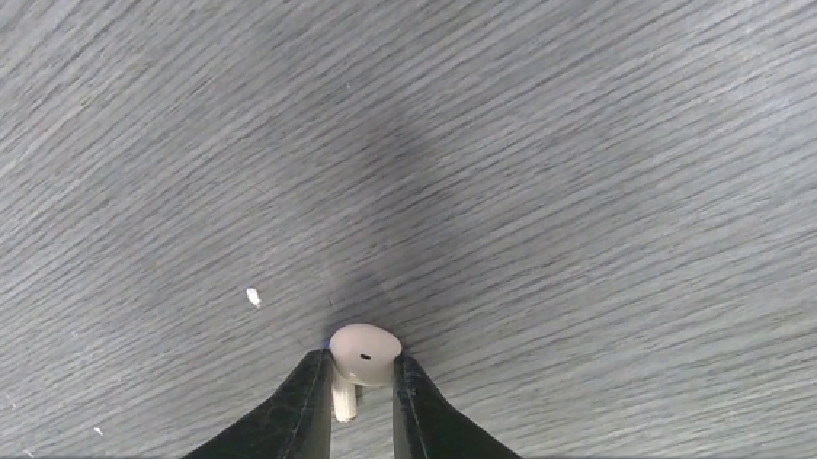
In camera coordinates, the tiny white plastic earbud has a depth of 15 centimeters.
